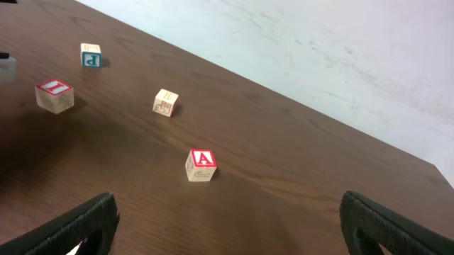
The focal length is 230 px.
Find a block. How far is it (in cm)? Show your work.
Pixel: (54, 91)
Opposite edges: (54, 79), (54, 112)
Span in the image = 112 - 79 = 33 px
True span ~ 4.4 cm
Depth = focal length * true span / span in the image = 230 * 4.4 / 33 = 30.7 cm
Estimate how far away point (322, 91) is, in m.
0.61
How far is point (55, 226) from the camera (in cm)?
6.9
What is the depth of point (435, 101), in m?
0.57
